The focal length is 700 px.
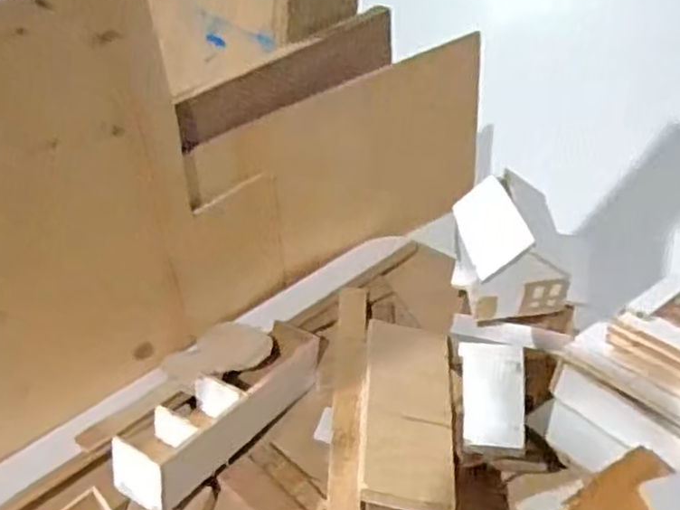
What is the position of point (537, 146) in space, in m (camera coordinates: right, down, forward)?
(0.298, -0.165, 1.129)

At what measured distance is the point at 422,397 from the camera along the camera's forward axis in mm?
578

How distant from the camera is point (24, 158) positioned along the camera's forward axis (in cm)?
47.2

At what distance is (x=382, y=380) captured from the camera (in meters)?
0.587

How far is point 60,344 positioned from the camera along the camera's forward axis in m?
0.549

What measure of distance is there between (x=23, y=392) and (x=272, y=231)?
0.884 ft

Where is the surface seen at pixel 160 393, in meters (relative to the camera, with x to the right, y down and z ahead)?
(-0.157, 0.121, 0.590)

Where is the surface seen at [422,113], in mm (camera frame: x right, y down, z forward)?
(82, -144, 745)

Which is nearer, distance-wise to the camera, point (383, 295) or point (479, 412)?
point (479, 412)

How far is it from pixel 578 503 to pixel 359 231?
34.2 cm

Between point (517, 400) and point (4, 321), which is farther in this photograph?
point (517, 400)

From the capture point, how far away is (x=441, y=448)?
21.57 inches

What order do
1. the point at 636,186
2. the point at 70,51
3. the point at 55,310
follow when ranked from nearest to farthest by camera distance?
1. the point at 70,51
2. the point at 55,310
3. the point at 636,186

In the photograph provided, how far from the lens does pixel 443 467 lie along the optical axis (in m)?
0.535

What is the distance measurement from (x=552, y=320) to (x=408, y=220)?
0.643 ft

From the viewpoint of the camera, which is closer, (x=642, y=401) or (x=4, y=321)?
(x=4, y=321)

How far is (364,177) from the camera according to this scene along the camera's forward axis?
2.400ft

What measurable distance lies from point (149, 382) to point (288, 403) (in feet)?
0.410

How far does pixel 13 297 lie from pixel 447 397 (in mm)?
352

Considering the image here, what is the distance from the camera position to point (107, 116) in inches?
19.62

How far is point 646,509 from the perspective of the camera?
1.702ft

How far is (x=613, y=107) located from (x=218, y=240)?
2.424 ft

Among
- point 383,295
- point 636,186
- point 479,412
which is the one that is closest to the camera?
point 479,412
